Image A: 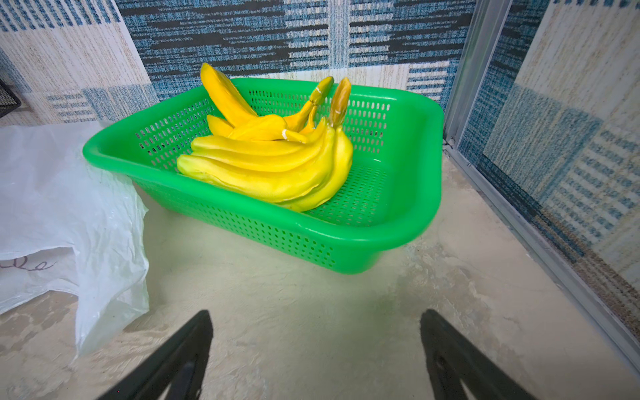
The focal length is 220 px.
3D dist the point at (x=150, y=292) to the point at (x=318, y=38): 41.2 cm
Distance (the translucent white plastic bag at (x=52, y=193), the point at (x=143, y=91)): 27.9 cm
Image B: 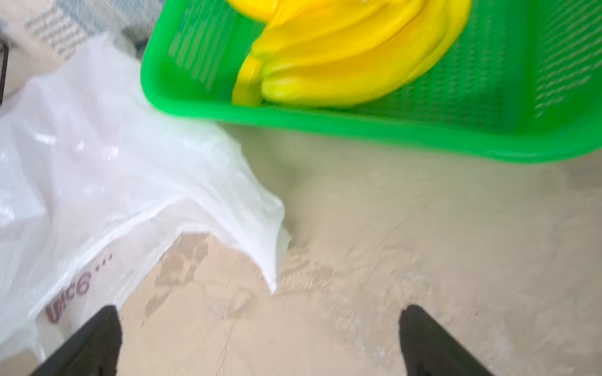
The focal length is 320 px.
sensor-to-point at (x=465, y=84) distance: 31.1 cm
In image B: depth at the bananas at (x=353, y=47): 27.9 cm
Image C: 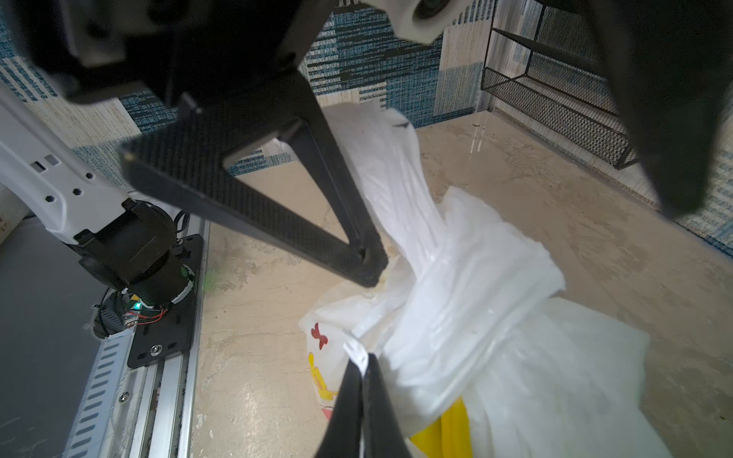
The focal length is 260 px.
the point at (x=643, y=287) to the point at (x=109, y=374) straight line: 70.0 cm
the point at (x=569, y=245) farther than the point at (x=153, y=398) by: 9.0 cm
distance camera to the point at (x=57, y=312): 38.3 cm
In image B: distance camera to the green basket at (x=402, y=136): 21.9 cm
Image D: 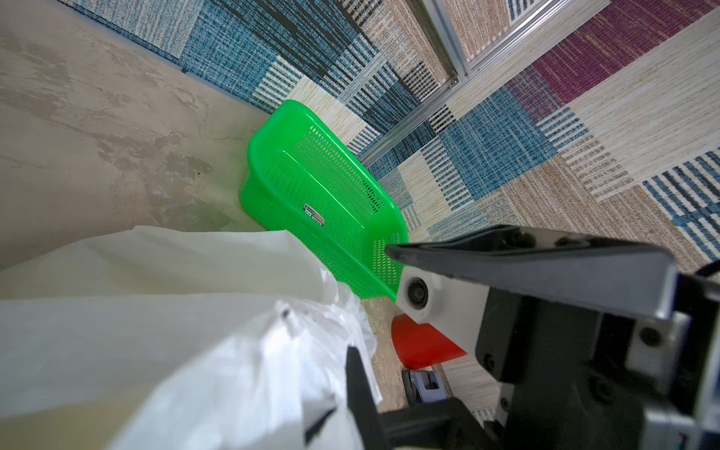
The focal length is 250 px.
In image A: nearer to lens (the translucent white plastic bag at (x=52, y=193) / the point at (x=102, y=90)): the translucent white plastic bag at (x=52, y=193)
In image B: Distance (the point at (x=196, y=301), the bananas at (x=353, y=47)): 27.4 cm
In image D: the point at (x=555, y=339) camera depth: 10.4 cm
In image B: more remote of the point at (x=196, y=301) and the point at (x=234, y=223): the point at (x=196, y=301)
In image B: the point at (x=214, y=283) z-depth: 32.8 cm
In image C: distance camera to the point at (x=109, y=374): 32.2 cm
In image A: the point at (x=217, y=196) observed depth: 18.0 cm
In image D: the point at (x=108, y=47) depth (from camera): 35.9 cm
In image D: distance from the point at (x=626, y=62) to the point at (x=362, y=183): 56.6 cm
